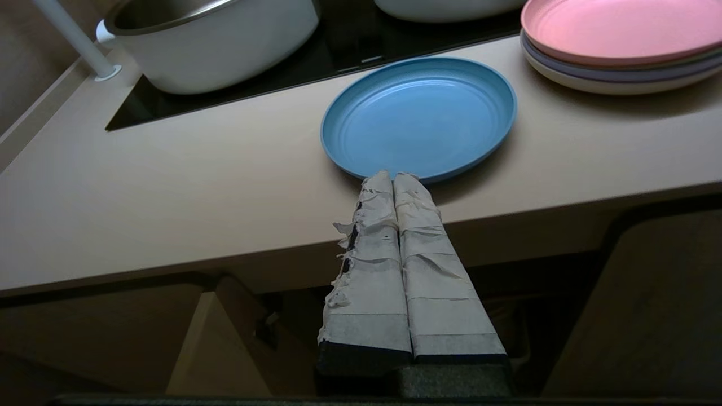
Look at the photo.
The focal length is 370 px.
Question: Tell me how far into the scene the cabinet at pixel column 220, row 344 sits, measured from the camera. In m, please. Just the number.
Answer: 0.37

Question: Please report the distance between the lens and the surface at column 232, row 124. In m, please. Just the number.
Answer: 0.49

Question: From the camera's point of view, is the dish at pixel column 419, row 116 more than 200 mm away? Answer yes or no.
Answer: yes

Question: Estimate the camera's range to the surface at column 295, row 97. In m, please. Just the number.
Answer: 0.49

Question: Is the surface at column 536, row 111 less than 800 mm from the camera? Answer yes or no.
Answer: yes

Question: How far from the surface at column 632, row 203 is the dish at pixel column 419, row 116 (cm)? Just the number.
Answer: 21

